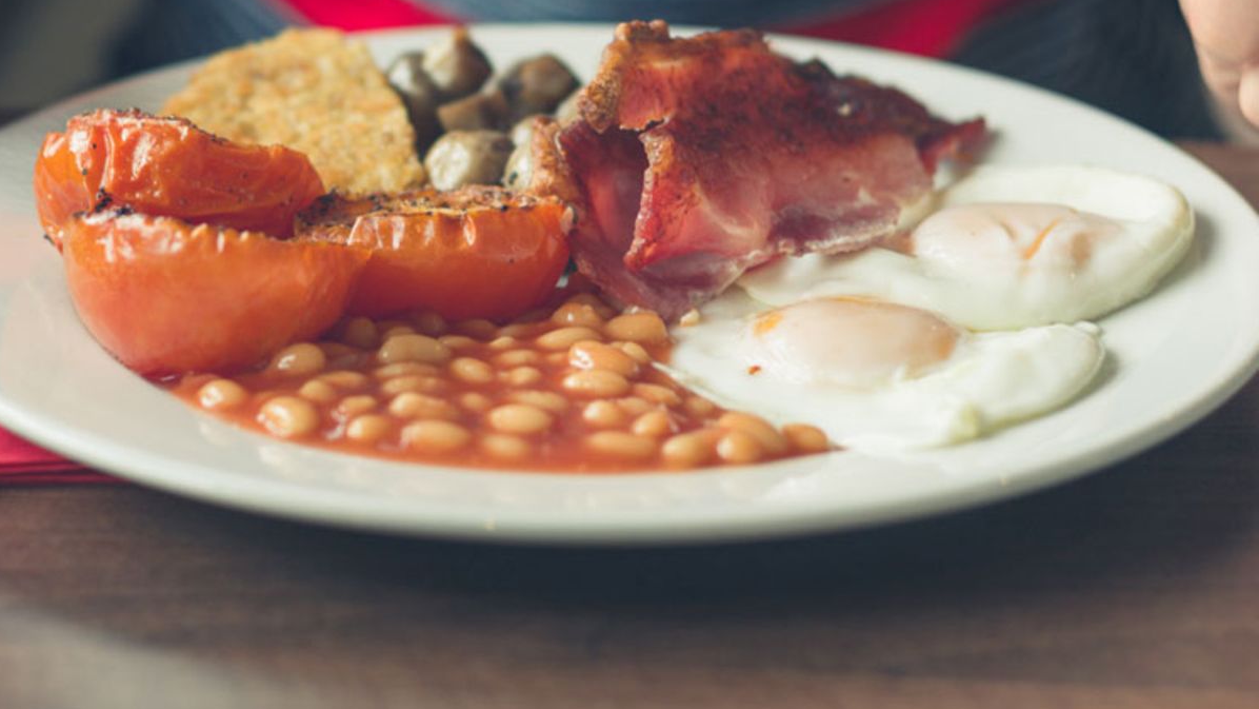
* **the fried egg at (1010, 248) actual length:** 8 centimetres.
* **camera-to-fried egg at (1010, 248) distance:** 50 centimetres.
